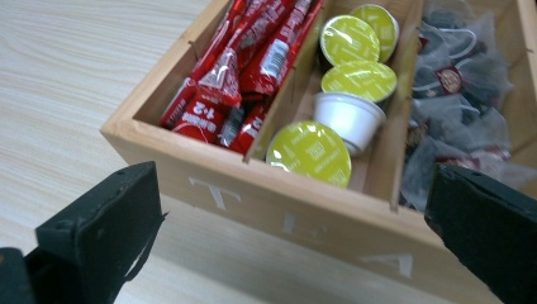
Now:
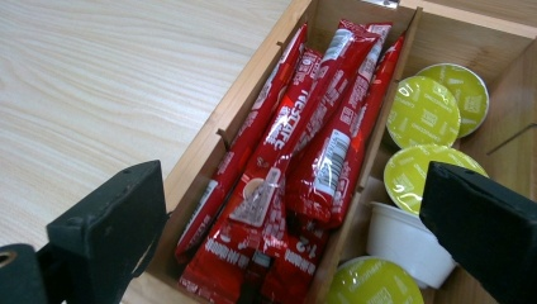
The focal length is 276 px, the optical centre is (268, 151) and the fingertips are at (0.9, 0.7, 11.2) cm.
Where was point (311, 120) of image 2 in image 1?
[255, 24]
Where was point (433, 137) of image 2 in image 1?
[359, 58]
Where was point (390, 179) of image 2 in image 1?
[326, 84]
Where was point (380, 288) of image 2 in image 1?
[315, 141]
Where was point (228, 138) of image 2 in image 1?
[197, 50]
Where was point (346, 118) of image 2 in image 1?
[285, 33]
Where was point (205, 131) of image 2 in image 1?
[178, 43]
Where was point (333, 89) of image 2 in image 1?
[273, 10]
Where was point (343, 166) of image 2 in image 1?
[284, 61]
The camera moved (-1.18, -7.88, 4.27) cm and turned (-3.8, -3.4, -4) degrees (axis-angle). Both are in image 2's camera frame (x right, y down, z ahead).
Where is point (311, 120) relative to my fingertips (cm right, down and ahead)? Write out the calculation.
Same point in image 1: (255, 24)
Lens distortion: small
With the camera's turn undone = (255, 24) rotated by (3.8, 3.4, 4) degrees = (281, 1)
Parallax in y = 1 - 120 = -119 px
Pixels from centre = 1 - 151 = -150 px
Depth = (focal length * move down - pixels from centre * move ahead) / parallax = (276 * (-7.88) - (-150) * 4.27) / (-119) = (-2174.88 - (-640.5)) / (-119) = -1534.38 / (-119) = 12.9 cm
Right of the camera = (x - centre x) * depth / focal length = (311 - 268) * 12.9 / 276 = 2.0 cm
Down from the camera = (y - centre y) * depth / focal length = (120 - 151) * 12.9 / 276 = -1.4 cm
Offset = (right, down, depth) - fingertips = (2.0, -1.4, 12.9) - (0.9, 0.7, 11.2) = (1.1, -2.1, 1.7) cm
Between the fingers? no
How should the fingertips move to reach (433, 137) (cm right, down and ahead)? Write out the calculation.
Same point in image 1: (359, 58)
Lens distortion: small
With the camera's turn undone = (359, 58) rotated by (3.8, 3.4, 4) degrees = (387, 42)
Parallax in y = 42 - 137 = -95 px
Pixels from centre = 42 - 151 = -109 px
Depth = (focal length * move down - pixels from centre * move ahead) / parallax = (276 * (-7.88) - (-109) * 4.27) / (-95) = (-2174.88 - (-465.43)) / (-95) = -1709.45 / (-95) = 18.0 cm
Right of the camera = (x - centre x) * depth / focal length = (433 - 268) * 18.0 / 276 = 10.8 cm
Down from the camera = (y - centre y) * depth / focal length = (137 - 151) * 18.0 / 276 = -0.9 cm
Offset = (right, down, depth) - fingertips = (10.8, -0.9, 18.0) - (0.9, 0.7, 11.2) = (9.9, -1.6, 6.8) cm
Between the fingers? no
